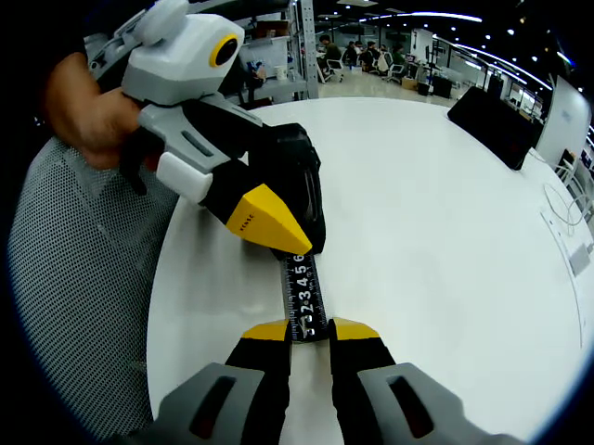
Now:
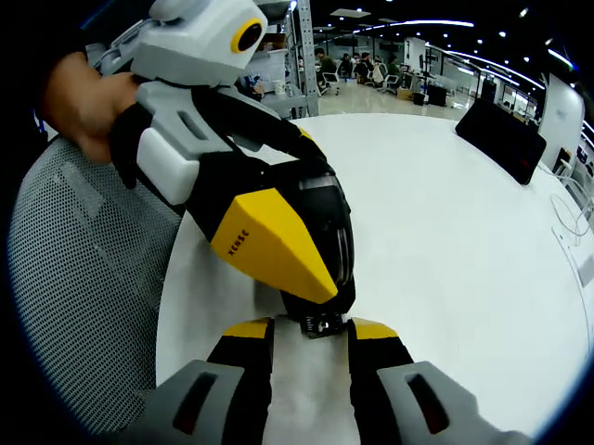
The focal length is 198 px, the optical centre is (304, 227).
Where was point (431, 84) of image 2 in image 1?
[436, 76]
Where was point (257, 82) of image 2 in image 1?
[259, 68]
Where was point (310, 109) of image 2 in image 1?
[310, 94]
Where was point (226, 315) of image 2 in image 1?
[215, 268]
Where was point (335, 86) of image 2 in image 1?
[339, 73]
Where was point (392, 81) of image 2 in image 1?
[397, 70]
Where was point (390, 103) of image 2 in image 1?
[394, 92]
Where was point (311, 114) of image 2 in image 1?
[311, 99]
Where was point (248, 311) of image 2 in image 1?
[234, 263]
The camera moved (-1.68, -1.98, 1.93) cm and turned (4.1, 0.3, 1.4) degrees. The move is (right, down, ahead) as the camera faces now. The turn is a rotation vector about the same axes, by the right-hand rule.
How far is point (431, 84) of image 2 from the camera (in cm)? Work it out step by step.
In image 1: (436, 76)
Lens distortion: too large to triangulate
Depth ≈ 292.1 cm
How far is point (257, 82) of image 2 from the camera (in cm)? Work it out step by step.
In image 1: (259, 68)
Lens distortion: too large to triangulate
Depth ≈ 80.9 cm
